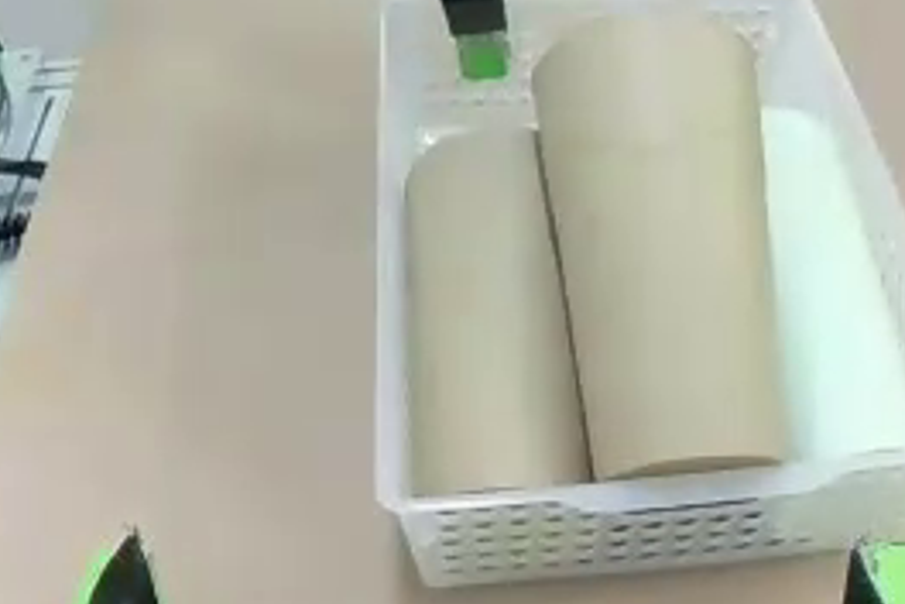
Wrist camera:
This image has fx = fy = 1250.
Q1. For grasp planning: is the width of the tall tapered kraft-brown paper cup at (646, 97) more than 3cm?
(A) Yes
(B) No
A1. (A)

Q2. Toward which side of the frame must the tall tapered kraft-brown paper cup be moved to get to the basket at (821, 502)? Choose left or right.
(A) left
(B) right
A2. (B)

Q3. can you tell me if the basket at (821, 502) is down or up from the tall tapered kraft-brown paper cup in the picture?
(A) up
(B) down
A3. (B)

